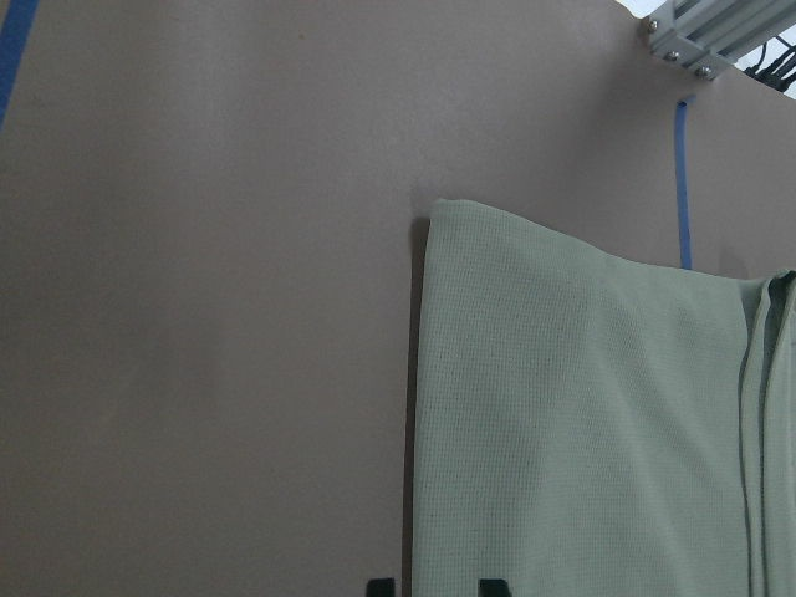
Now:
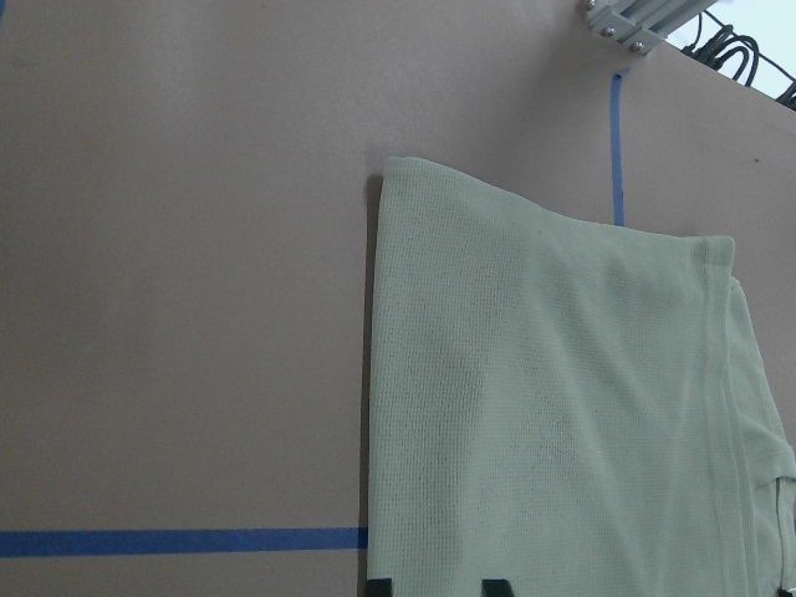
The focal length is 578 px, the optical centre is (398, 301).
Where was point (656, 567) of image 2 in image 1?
out of view
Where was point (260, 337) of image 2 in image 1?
[294, 406]
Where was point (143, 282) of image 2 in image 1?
[166, 347]
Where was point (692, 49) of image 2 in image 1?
[755, 70]
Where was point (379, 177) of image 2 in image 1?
[426, 220]
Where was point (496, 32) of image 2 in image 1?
[552, 59]
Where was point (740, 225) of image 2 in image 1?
out of view
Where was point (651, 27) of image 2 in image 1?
[719, 52]
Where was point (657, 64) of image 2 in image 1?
[725, 89]
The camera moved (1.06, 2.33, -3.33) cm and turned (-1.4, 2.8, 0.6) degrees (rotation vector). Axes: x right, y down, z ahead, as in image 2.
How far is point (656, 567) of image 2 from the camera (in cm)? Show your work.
In image 1: out of view, so can't triangulate
Depth by eye: about 37.4 cm
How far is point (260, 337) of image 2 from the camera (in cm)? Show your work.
In image 1: (294, 406)
Lens distortion: small
With the camera's turn undone = (294, 406) rotated by (1.4, -2.8, -0.6) degrees = (266, 394)
Disparity in y = 394 - 337 = 57 px
Pixels from centre = 394 - 301 = 93 px
Depth = (focal length * move down - pixels from centre * move ahead) / disparity = (578 * 2.33 - 93 * (-3.33)) / 57 = (1346.74 - (-309.69)) / 57 = 1656.43 / 57 = 29.1 cm
